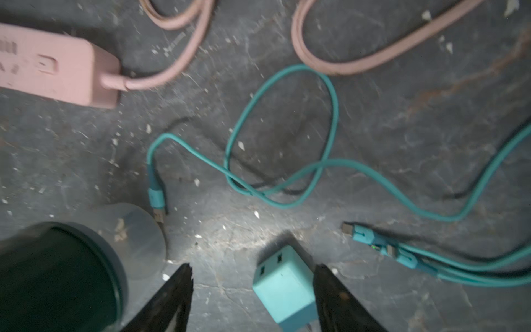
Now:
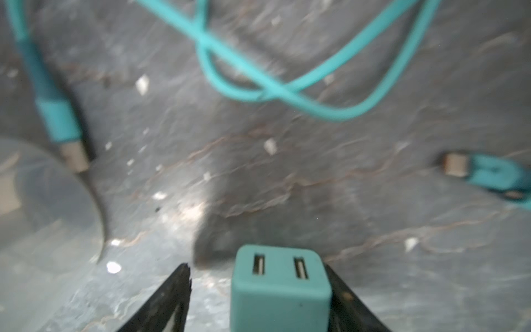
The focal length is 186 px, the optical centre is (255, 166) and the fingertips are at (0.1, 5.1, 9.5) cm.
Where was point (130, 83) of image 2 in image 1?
[191, 181]
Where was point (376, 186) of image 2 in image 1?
[312, 237]
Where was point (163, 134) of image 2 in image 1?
[204, 205]
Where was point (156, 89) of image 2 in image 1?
[203, 184]
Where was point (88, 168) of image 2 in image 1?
[164, 220]
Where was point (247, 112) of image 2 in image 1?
[246, 198]
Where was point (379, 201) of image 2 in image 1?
[314, 246]
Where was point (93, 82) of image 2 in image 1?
[173, 179]
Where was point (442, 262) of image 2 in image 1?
[354, 284]
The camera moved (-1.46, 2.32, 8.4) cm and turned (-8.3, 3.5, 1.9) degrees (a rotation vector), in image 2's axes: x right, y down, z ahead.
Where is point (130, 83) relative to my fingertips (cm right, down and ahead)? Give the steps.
Match in image 1: (191, 181)
Lens distortion: small, but non-square pixels can throw off triangulation
Estimated depth ≈ 7.8 cm
Right of the camera ≈ -5.3 cm
Down from the camera ≈ -3.2 cm
Offset = (right, down, depth) - fingertips = (-5.3, -3.2, 7.8) - (0.1, 5.1, 9.5) = (-5.4, -8.3, -1.7) cm
Between the fingers? no
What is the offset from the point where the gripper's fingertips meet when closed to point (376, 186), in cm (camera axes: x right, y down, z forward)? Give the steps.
Match in image 1: (312, 237)
Lens distortion: small
Without the rotation = (312, 237) rotated by (8.3, -3.5, -1.9) degrees = (299, 205)
Disparity in x = 299 - 376 = -77 px
Pixels from centre = 299 - 255 = 44 px
Depth = (focal length * move right - pixels from centre * move ahead) / disparity = (186 * (-1.46) - 44 * 8.4) / (-77) = (-271.56 - 369.6) / (-77) = -641.16 / (-77) = 8.3 cm
Right of the camera = (x - centre x) * depth / focal length = (376 - 255) * 8.3 / 186 = 5.4 cm
Down from the camera = (y - centre y) * depth / focal length = (186 - 166) * 8.3 / 186 = 0.9 cm
Offset = (right, down, depth) - fingertips = (5.4, 0.9, 8.3) - (0.1, 5.1, 9.5) = (5.3, -4.2, -1.2) cm
Between the fingers? no
